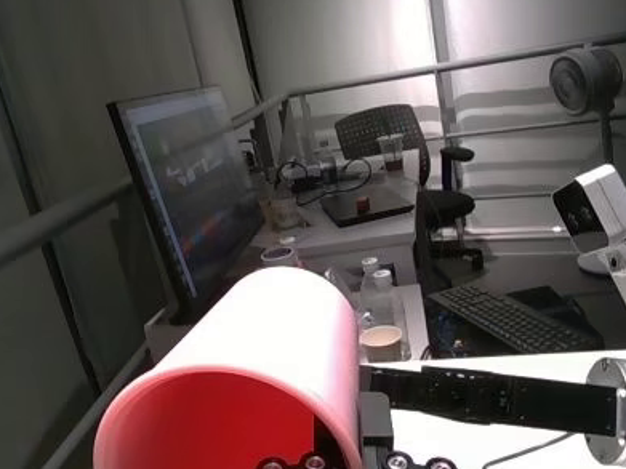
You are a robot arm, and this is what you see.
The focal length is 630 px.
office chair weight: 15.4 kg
depth from camera for pixel [237, 156]
=> ~5.3ft
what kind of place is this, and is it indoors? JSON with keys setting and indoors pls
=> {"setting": "office or lab workspace", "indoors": true}
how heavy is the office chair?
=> The office chair weighs 15.4 kg.
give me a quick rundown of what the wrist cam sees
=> A large pink-white cylinder with a red inside is up close at the bottom left, next to some black gripper hardware. Behind it are a monitor, a cluttered desk with bottles and cups, a keyboard and an empty office chair. Metal railings run across the view in front of pale walls.
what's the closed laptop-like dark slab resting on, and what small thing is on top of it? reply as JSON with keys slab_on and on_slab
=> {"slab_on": "white desk", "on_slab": "small reddish-brown object"}
What's the camera depth reading for pixel [508, 308]?
=> ~4.7ft
